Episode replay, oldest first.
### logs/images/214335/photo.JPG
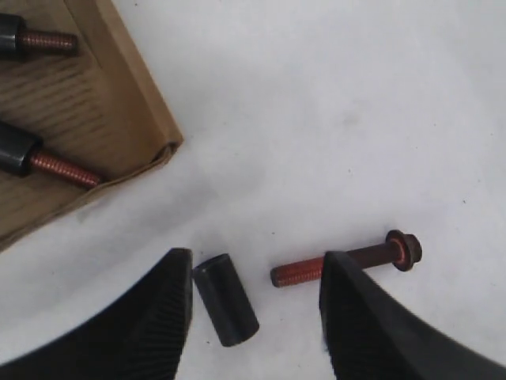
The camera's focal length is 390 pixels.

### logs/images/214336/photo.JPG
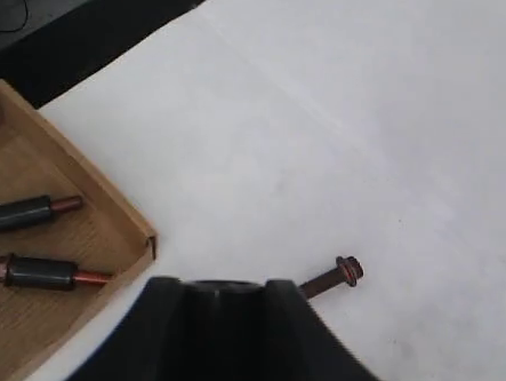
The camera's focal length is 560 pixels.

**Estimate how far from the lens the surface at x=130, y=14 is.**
Approx. 0.443 metres.

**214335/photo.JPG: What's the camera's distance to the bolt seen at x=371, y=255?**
Approx. 0.186 metres.

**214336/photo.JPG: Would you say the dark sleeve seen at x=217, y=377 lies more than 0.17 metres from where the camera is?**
No.

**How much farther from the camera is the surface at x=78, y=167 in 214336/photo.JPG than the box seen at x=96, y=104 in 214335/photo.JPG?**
0.175 metres.

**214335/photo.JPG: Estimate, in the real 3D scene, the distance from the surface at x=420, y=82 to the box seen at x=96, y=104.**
Approx. 0.174 metres.

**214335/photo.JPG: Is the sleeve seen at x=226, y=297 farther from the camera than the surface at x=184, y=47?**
No.

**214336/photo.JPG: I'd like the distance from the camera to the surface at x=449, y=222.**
Approx. 0.394 metres.

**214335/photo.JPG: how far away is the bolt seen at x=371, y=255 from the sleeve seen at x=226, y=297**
Approx. 0.073 metres.

